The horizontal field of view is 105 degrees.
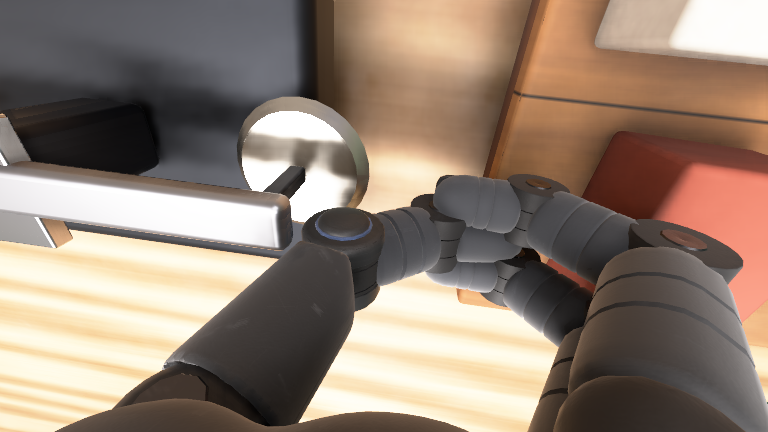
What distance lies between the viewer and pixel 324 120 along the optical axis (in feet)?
0.330

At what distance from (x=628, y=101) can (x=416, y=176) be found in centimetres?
11.1

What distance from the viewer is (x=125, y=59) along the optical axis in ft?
0.379

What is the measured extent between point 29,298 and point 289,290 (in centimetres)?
42.8

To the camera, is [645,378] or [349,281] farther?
[349,281]

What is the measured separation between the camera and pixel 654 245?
0.075 metres

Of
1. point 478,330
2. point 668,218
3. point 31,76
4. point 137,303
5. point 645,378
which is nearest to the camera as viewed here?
point 645,378

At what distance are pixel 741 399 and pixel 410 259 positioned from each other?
0.241 feet

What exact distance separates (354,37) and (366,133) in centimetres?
5.2

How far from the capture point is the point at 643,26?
0.090 m

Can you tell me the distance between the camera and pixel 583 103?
12.8cm

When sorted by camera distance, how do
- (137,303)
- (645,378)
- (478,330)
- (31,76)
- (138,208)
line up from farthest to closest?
(137,303)
(478,330)
(31,76)
(138,208)
(645,378)

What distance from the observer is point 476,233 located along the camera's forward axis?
0.112m

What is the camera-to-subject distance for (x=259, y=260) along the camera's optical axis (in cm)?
24.8

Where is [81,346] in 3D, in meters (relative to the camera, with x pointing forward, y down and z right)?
(0.345, 0.152, -0.352)

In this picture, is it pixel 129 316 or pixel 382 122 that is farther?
pixel 129 316

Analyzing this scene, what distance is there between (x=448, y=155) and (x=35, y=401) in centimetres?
67.7

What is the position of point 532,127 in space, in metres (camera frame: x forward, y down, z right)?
(0.135, -0.040, 0.068)

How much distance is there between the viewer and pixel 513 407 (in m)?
0.315

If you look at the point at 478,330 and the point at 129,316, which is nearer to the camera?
the point at 478,330

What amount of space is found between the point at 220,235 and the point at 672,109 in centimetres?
17.9

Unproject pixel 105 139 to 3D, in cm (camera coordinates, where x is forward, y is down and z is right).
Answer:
(10.9, -2.8, -10.2)

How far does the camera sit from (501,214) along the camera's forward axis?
0.344ft
